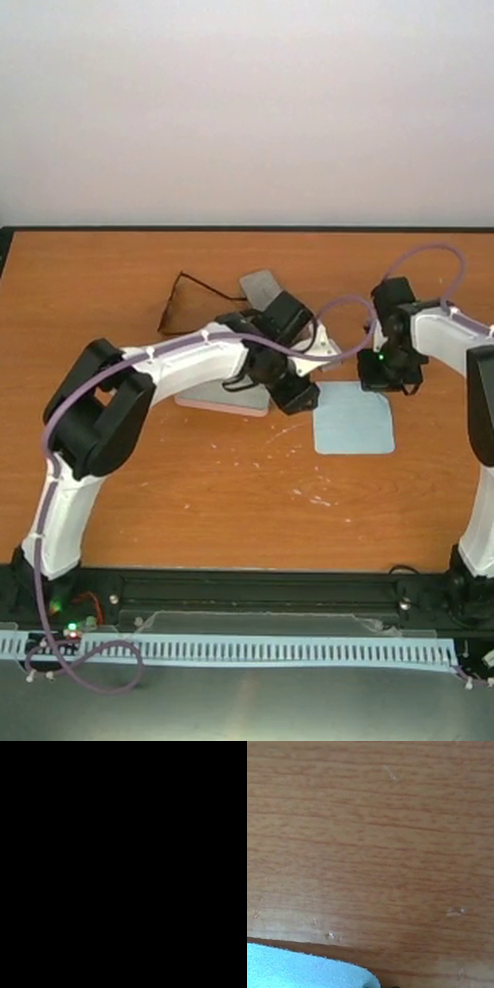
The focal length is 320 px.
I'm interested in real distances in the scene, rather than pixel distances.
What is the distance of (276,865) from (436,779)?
48 millimetres

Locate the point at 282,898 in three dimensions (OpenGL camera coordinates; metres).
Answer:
(-0.025, -0.010, -0.091)

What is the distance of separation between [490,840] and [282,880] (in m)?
0.06

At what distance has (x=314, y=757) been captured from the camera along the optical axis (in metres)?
0.08

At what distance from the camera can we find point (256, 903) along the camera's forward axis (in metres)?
0.09

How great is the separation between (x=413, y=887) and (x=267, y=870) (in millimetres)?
41

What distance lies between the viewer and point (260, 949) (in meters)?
0.09

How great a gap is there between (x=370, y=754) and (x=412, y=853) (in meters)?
0.03

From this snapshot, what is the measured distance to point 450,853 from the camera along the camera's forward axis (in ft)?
0.27

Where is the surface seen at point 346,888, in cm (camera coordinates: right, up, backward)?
(-0.6, -0.7, -8.8)

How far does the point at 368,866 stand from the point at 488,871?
0.03 m

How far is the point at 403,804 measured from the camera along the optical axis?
3.19 inches

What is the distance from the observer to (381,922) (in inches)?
3.48

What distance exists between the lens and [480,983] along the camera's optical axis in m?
0.09

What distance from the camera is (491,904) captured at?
0.273 feet

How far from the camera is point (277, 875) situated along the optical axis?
9.0cm

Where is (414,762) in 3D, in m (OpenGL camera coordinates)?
(0.011, 0.024, -0.079)

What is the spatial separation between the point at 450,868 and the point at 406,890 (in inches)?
0.50
